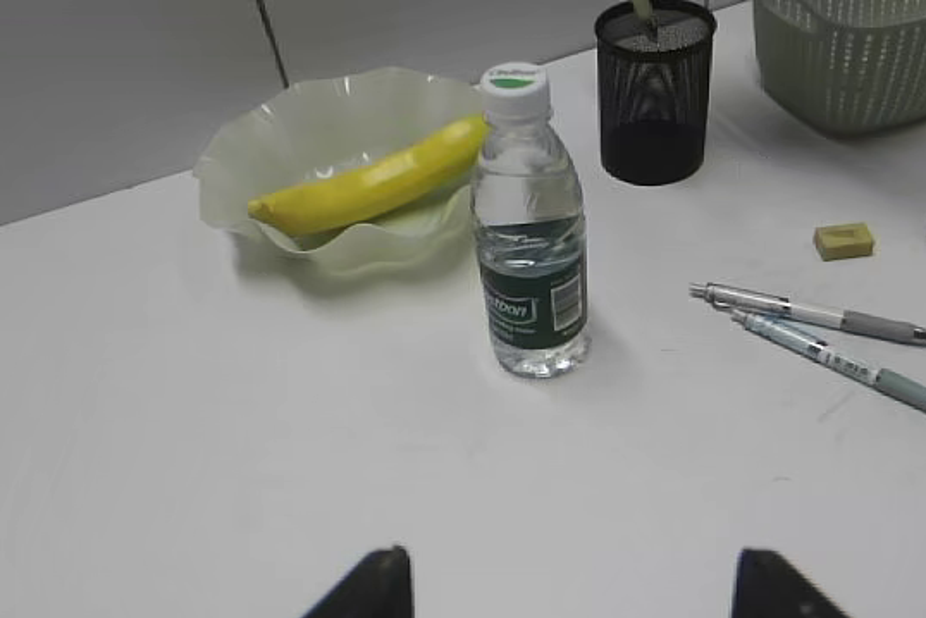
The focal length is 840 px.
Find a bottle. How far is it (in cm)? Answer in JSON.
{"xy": [525, 190], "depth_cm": 41.4}
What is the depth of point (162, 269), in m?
0.589
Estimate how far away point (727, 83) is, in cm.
71.8
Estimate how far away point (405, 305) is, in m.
0.548
